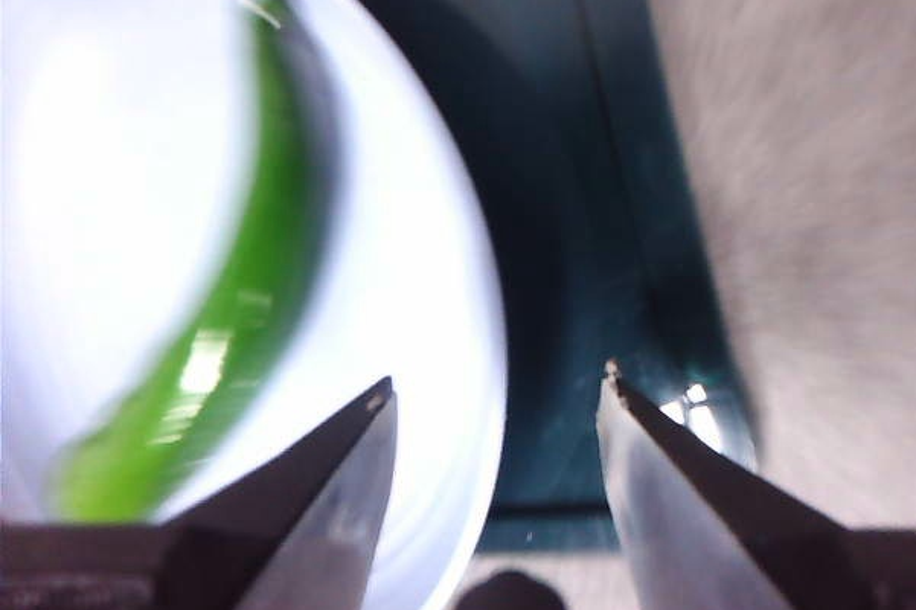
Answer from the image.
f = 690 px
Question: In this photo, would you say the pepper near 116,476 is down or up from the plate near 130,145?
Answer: Down.

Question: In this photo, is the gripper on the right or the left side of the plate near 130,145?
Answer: Right.

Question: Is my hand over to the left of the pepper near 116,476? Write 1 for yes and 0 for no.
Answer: 0

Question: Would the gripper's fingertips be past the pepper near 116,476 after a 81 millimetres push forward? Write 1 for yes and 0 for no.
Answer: 1

